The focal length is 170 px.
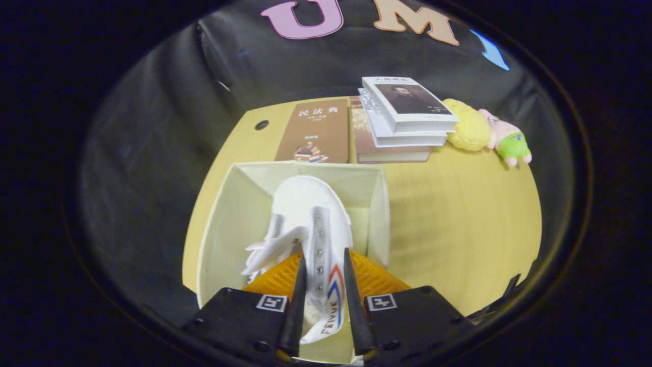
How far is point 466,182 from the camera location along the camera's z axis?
306mm

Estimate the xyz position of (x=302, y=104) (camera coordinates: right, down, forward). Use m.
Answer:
(-0.090, -0.323, 0.476)

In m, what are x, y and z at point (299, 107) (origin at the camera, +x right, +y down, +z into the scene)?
(-0.098, -0.305, 0.470)

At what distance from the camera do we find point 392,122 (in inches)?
11.36

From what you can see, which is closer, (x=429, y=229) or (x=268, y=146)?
(x=429, y=229)

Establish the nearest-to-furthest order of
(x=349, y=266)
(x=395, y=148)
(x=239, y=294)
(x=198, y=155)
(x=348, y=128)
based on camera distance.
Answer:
(x=239, y=294) → (x=349, y=266) → (x=395, y=148) → (x=348, y=128) → (x=198, y=155)

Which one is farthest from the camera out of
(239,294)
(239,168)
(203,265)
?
(239,168)

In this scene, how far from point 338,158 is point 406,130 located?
0.158 metres

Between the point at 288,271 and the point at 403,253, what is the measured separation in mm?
240

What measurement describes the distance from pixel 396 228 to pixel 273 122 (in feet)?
1.704

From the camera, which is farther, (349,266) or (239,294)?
(349,266)

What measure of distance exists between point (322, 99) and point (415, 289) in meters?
0.633

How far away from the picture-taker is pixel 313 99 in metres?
0.535

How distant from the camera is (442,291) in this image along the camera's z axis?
21.1cm

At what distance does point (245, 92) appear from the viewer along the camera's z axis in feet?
2.084

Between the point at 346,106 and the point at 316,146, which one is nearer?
the point at 316,146

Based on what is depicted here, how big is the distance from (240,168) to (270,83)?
2.238ft

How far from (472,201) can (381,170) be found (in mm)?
301

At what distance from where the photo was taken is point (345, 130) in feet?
1.242

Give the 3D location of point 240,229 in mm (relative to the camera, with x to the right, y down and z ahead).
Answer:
(-135, 67, 220)

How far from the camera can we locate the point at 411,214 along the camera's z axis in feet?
0.986

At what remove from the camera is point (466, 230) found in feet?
0.847

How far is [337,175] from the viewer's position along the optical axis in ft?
0.646
